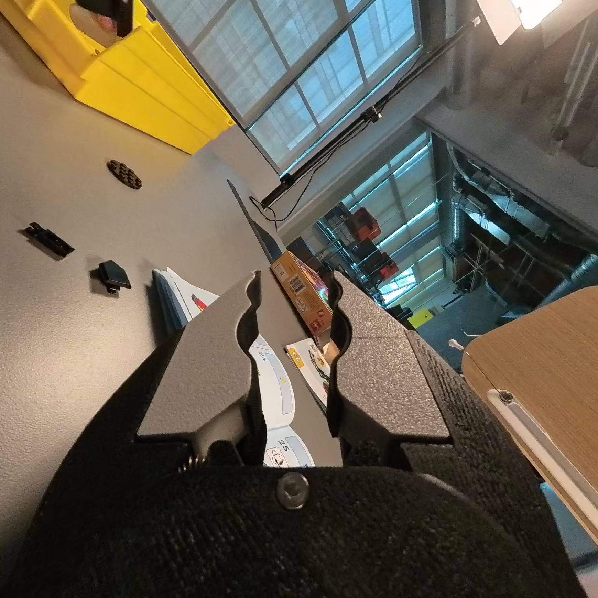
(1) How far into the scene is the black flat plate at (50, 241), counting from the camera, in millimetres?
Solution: It's 150mm away.
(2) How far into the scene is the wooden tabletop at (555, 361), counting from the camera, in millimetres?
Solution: It's 322mm away.
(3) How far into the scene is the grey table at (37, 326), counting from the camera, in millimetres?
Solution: It's 124mm away.
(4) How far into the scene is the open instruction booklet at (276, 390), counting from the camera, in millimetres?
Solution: It's 220mm away.
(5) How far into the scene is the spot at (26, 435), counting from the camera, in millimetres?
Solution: It's 99mm away.
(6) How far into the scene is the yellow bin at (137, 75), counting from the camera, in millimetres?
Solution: It's 298mm away.
